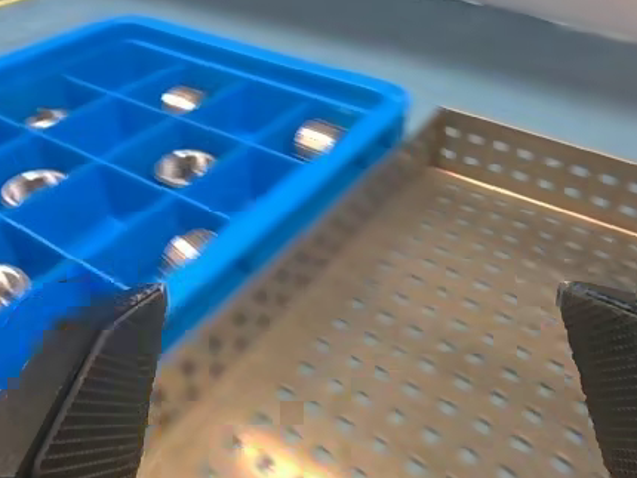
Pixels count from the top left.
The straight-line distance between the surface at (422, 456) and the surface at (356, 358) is 5.7 cm.
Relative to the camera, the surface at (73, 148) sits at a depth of 35.6 cm.
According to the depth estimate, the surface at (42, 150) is 36.7 cm from the camera.
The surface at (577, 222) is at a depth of 37.0 cm.
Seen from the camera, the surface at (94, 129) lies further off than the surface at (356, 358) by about 11.5 cm.
